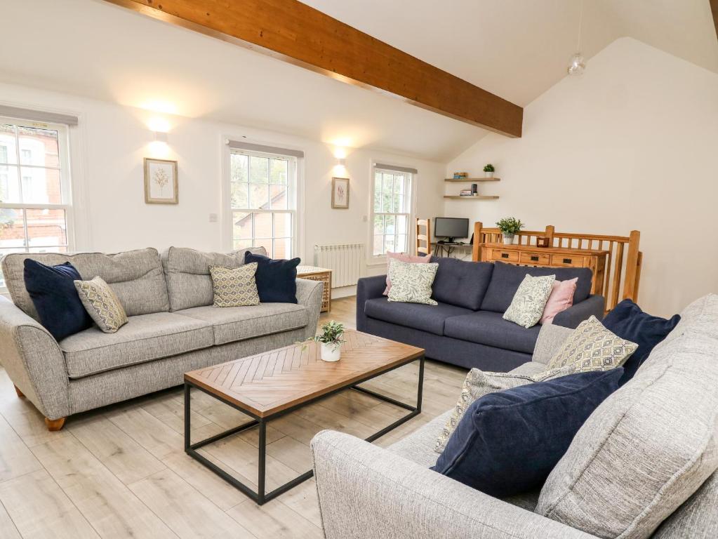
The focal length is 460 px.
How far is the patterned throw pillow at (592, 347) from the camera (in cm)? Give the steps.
Edges: (560, 346), (638, 346)
Real size ~ 30.7 cm
Size in pixels = 638 - 560 = 78 px
Depth = focal length * real size / size in pixels = 460 * 30.7 / 78 = 181.1 cm
